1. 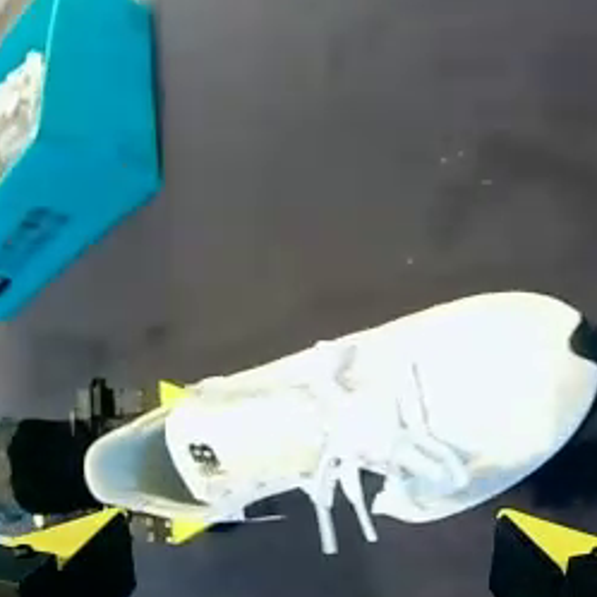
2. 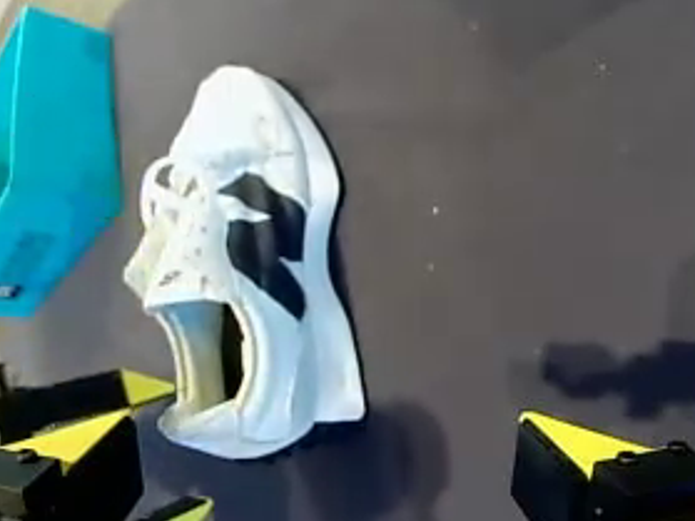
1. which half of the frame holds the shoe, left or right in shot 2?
Left
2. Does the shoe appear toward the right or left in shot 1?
Right
